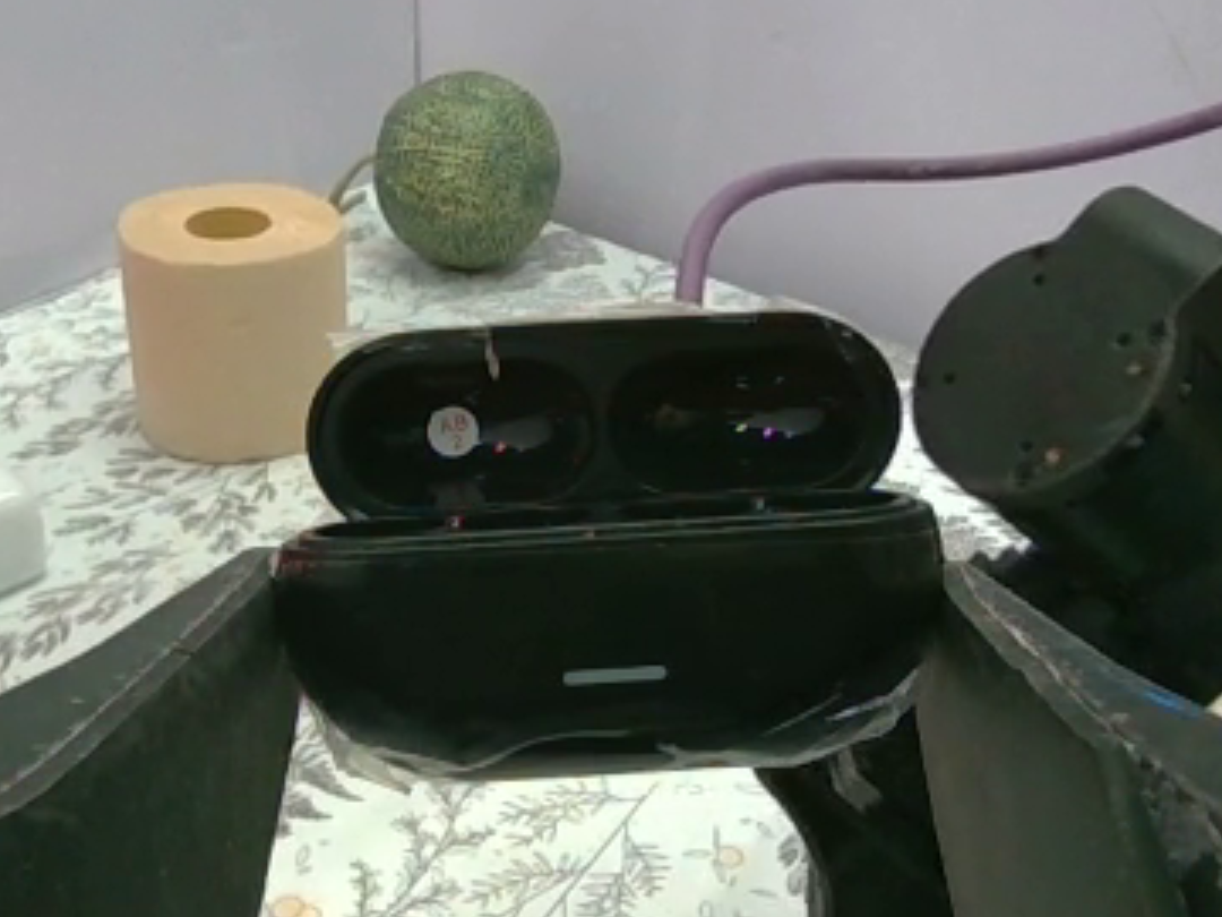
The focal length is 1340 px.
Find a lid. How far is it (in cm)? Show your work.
Position in the image: (697, 405)
Edge pixels: (308, 426), (898, 397)
Size in pixels = sqrt((898 - 308)^2 + (426 - 397)^2) = 591 px
True size: about 6.6 cm
Distance from the camera = focal length * true size / size in pixels = 1340 * 6.6 / 591 = 15.0 cm
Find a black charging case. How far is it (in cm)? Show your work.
Position in the image: (622, 551)
Edge pixels: (278, 561), (936, 530)
Size in pixels = sqrt((936 - 278)^2 + (561 - 530)^2) = 659 px
True size: about 6.4 cm
Distance from the camera = focal length * true size / size in pixels = 1340 * 6.4 / 659 = 13.0 cm
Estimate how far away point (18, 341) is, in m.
0.740
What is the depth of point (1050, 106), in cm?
75.4
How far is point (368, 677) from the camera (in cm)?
12.8
